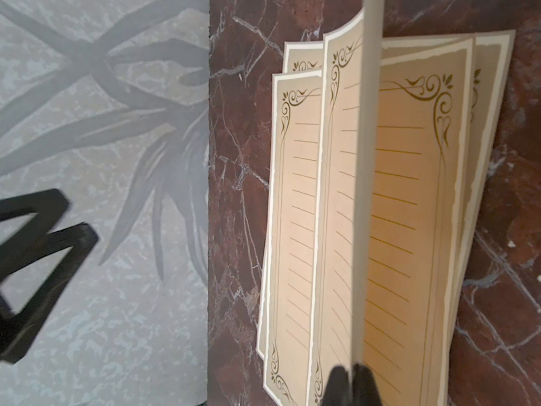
the spot at pixel 204,244 → the spot at pixel 530,213 length (cm): 45
more distant of the spot at pixel 229,75 / the spot at pixel 81,91: spot at pixel 81,91
direct distance the spot at pixel 69,323–the spot at pixel 229,75 (cm): 32
true distance the spot at pixel 538,345 to the spot at pixel 81,91 (cm): 48
sensor-to-spot at pixel 108,34 distance (cm): 45
camera range to the spot at pixel 204,244 (cm): 53
the spot at pixel 530,213 depth value (cm): 12
camera-to-spot at pixel 538,345 distance (cm): 12
